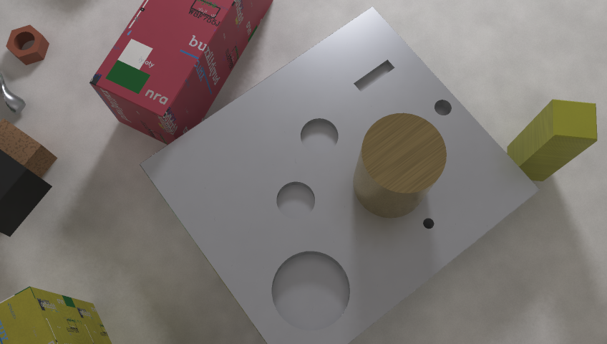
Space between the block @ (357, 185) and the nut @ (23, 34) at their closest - 0.14 meters
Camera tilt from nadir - 18 degrees
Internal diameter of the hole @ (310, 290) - 0.05 meters
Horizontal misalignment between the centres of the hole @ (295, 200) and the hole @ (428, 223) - 0.09 meters
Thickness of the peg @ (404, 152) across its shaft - 0.05 meters
